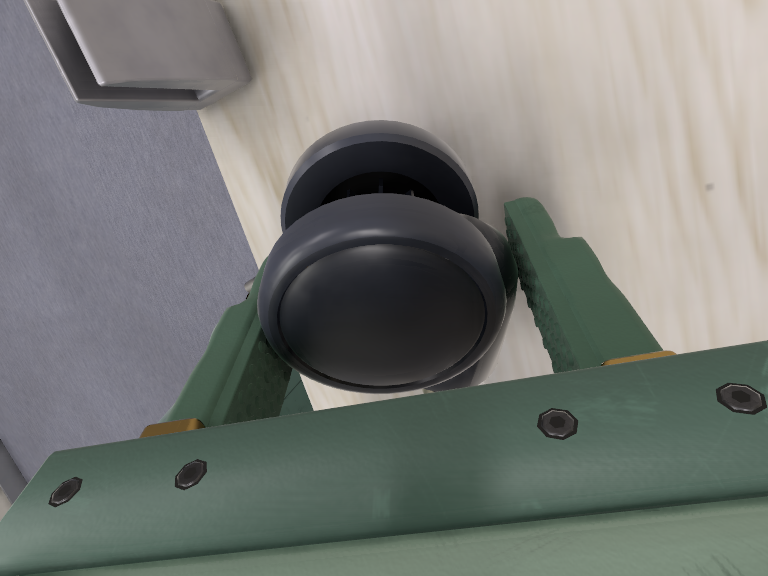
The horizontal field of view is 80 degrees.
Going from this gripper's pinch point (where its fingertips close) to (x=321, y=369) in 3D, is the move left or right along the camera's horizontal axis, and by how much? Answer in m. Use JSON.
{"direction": "left", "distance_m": 0.022}

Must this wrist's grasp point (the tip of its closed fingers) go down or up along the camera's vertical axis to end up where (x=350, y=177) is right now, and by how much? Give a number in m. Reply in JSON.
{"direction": "up", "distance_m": 0.019}

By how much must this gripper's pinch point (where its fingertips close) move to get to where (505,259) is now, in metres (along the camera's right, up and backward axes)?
(0.026, -0.004, 0.030)

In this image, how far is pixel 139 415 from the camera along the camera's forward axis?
1543 mm

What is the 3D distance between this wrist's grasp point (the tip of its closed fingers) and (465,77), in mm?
73

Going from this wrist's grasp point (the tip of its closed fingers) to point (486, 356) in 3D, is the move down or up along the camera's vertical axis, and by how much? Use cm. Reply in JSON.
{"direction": "down", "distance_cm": 3.2}

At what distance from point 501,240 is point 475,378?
0.04m

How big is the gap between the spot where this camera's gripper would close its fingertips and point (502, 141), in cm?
6.3

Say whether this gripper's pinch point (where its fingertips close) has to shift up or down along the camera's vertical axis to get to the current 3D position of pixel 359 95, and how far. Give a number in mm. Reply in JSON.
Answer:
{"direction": "up", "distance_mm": 66}

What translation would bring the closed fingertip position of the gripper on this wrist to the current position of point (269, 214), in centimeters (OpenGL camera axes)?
(-6.1, 2.3, -6.8)

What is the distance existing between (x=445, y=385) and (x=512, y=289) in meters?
0.04

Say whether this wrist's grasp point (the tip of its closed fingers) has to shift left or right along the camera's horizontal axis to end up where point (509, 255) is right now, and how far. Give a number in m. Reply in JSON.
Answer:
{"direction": "right", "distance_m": 0.028}

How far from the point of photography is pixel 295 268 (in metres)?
0.10

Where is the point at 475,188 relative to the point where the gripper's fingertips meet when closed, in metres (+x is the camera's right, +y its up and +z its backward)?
(0.031, 0.028, -0.033)

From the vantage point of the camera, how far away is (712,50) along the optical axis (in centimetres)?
14.6

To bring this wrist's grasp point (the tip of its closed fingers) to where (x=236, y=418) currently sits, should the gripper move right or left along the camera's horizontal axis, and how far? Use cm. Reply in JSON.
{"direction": "left", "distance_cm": 3.7}

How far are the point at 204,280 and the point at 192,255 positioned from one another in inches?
2.86

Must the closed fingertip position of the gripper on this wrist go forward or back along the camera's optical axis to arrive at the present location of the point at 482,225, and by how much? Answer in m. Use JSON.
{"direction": "back", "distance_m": 0.026}

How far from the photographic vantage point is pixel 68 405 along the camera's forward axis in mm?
1659

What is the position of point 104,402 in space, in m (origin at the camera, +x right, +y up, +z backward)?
(-0.959, -0.393, -1.582)
